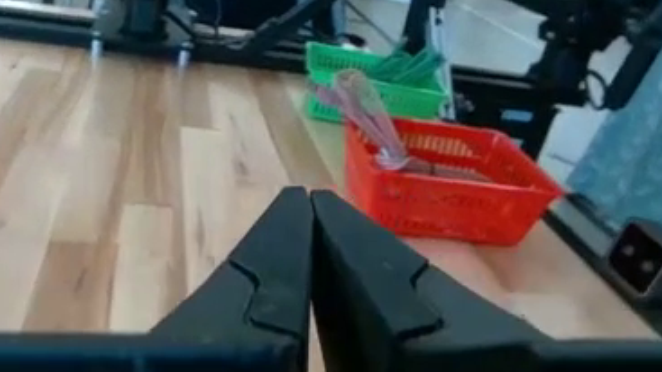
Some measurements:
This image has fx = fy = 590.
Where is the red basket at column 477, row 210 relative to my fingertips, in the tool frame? 0.159 m right, 0.158 m down, 0.301 m forward
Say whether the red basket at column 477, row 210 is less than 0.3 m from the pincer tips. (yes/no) no
